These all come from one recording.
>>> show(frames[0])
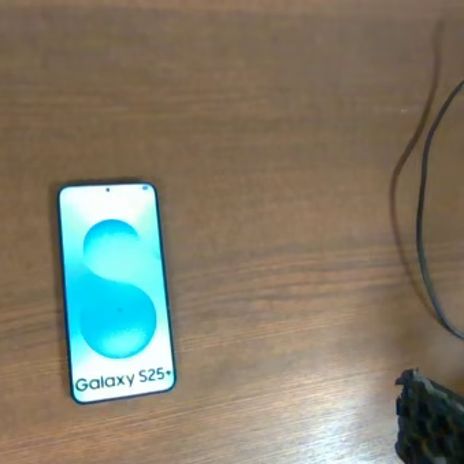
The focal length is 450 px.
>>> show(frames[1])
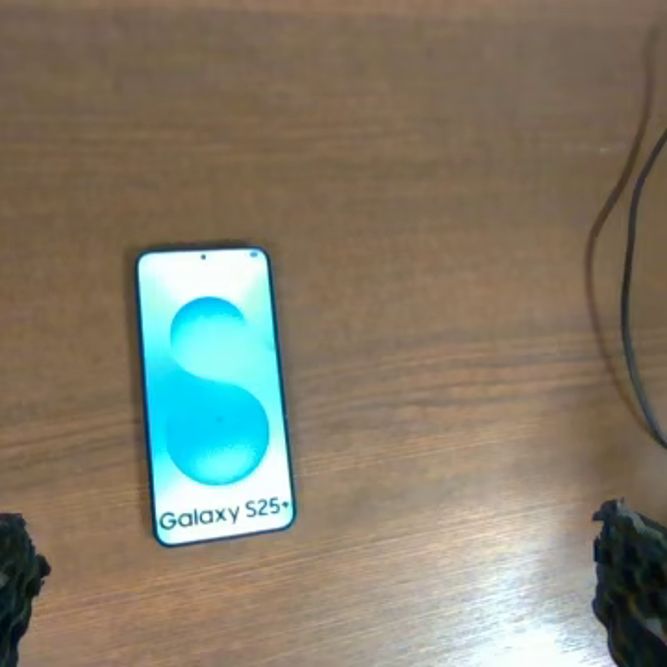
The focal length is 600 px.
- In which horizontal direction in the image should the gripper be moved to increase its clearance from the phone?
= right
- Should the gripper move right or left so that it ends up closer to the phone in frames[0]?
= left
